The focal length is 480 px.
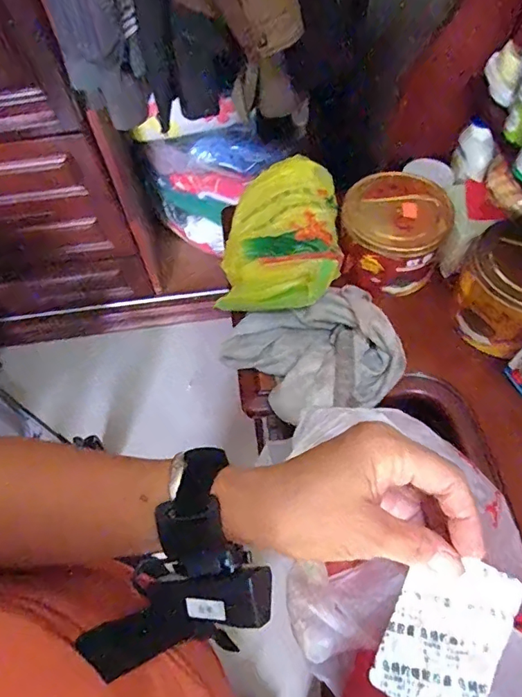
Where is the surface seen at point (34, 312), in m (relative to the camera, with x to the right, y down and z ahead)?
(-0.688, -0.111, 1.462)

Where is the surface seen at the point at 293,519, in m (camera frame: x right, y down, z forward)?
(0.017, 0.090, 0.254)

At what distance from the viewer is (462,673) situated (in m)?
0.262

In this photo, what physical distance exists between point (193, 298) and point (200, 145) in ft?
1.540

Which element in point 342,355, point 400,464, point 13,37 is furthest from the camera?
point 13,37

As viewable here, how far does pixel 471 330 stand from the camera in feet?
1.944

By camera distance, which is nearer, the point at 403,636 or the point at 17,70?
the point at 403,636

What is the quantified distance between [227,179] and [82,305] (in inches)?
22.93

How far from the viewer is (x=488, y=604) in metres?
0.266

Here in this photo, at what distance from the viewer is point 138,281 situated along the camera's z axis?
1.457m

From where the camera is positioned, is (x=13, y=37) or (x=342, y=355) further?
(x=13, y=37)

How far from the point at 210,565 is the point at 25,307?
136.6cm

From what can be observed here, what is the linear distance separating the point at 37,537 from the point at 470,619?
252mm

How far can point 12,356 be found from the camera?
1513 millimetres

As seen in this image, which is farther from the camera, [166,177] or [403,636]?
[166,177]

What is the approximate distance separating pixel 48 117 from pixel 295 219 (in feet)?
2.233

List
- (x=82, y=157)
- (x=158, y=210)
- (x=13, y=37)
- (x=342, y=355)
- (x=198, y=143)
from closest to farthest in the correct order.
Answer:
(x=342, y=355), (x=13, y=37), (x=82, y=157), (x=198, y=143), (x=158, y=210)

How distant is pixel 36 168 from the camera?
110.7 centimetres

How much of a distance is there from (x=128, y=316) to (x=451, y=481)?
4.527 feet

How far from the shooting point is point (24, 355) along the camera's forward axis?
1524 millimetres

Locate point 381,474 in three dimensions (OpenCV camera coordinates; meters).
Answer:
(0.065, 0.068, 0.260)

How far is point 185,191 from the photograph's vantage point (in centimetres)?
137.4

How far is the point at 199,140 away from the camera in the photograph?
3.956 feet
